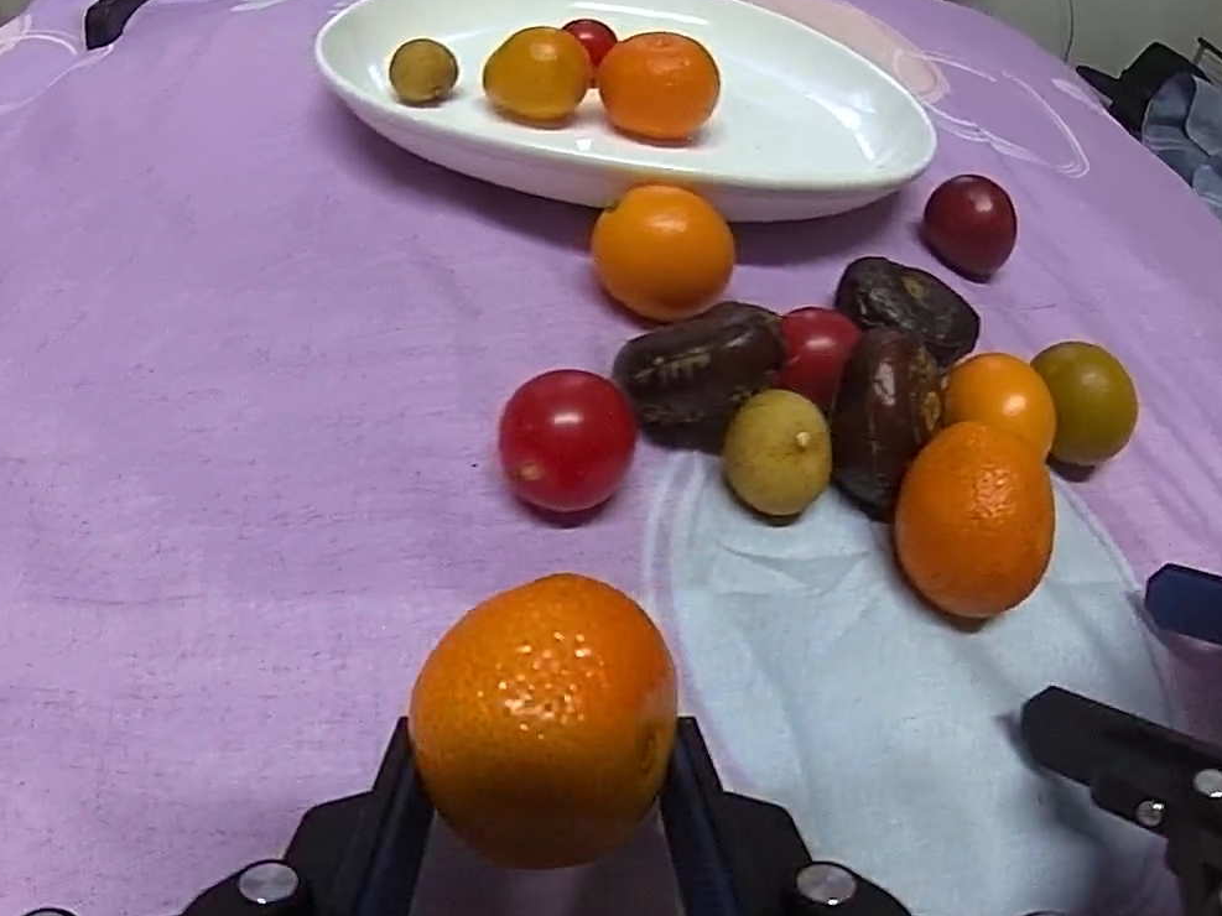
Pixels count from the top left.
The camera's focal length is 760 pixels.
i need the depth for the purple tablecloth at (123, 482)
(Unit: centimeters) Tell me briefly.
From the lens, the purple tablecloth at (123, 482) is about 16.0 cm away.
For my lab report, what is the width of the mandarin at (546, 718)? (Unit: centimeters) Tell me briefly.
A gripper closing on the mandarin at (546, 718) needs an opening of about 3.8 cm.
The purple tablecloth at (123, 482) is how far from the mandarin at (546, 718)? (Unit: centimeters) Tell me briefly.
The straight-line distance between the mandarin at (546, 718) and the purple tablecloth at (123, 482) is 12.6 cm.
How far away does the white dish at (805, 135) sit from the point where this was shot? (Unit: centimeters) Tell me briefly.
In this image, the depth of the white dish at (805, 135) is roughly 28.0 cm.
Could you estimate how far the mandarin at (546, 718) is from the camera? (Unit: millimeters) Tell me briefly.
The camera sees the mandarin at (546, 718) at a depth of 93 mm.
